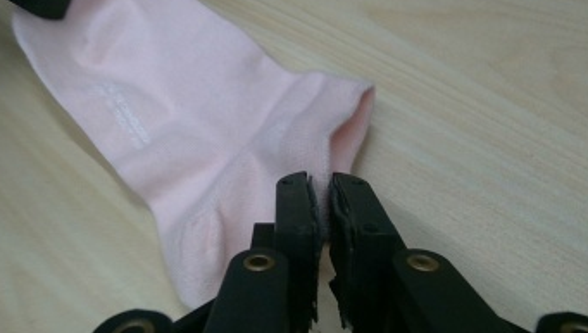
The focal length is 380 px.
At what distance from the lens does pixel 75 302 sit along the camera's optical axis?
13.3cm

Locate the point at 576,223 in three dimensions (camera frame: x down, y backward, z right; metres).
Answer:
(0.018, -0.119, 0.090)

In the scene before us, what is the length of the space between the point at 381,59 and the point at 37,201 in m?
0.158

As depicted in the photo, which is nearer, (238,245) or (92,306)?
(238,245)

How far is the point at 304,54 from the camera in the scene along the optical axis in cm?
16.7

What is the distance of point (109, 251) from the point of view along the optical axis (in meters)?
0.140

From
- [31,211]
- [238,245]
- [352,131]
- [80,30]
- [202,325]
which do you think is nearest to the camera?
[202,325]

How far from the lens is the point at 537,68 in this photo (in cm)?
14.6

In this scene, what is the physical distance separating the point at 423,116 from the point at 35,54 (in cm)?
17.3

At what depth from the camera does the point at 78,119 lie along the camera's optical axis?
0.157 m

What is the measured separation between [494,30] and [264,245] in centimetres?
13.8

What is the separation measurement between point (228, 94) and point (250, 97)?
0.010 meters

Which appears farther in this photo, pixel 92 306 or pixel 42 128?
pixel 42 128

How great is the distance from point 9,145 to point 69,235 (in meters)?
0.063

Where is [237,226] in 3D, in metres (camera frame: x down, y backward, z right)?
(0.018, -0.108, -0.017)

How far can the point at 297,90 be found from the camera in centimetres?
13.9

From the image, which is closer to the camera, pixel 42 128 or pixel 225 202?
pixel 225 202

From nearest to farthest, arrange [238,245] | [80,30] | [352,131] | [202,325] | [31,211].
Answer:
[202,325], [238,245], [352,131], [31,211], [80,30]

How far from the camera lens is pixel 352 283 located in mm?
77

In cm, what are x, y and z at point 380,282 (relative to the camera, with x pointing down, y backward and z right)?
(2.4, -7.6, 1.8)

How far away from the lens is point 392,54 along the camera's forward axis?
160 mm

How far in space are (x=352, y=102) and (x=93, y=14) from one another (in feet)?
0.453

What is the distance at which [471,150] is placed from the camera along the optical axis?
135 mm
